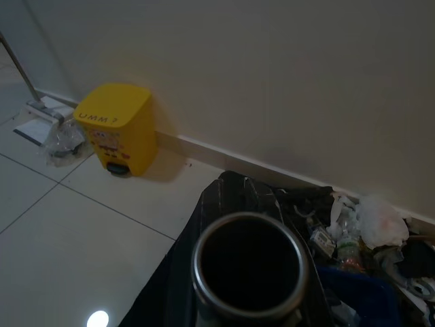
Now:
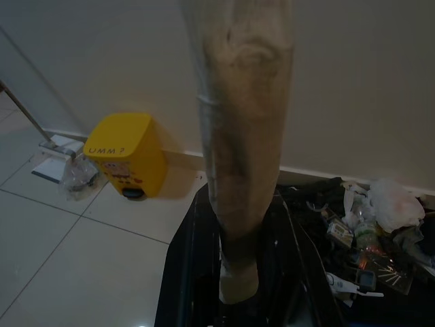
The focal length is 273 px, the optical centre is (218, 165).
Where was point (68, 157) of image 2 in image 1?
[56, 120]
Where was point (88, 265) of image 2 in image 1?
[57, 234]
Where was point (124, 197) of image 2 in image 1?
[108, 171]
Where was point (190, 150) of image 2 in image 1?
[184, 135]
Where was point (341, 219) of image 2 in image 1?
[326, 228]
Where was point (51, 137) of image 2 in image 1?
[42, 98]
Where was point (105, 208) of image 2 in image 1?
[85, 179]
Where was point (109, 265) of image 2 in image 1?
[79, 237]
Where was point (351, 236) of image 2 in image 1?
[333, 246]
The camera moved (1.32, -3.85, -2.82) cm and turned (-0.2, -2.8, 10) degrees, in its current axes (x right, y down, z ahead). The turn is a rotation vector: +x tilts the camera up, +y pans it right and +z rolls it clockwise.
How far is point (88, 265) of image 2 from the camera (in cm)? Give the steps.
Same point in image 1: (57, 234)
Lens distortion: small
Corrected for the turn = (57, 234) rotated by (0.2, 2.8, -10) degrees = (88, 256)
Parallax in y = 256 - 265 = -9 px, too small to triangulate
Depth ≈ 90.8 cm
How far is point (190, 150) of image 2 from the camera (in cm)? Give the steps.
Same point in image 1: (184, 135)
Lens distortion: small
Corrected for the turn = (184, 135) rotated by (0.2, 2.8, -10) degrees = (193, 139)
Parallax in y = 139 - 150 = -11 px
Pixels from centre = 139 - 165 = -26 px
Depth = (focal length * move down - pixels from centre * move ahead) / parallax = (273 * (-3.85) - (-26) * (-2.82)) / (-11) = (-1051.05 - 73.32) / (-11) = -1124.37 / (-11) = 102.2 cm
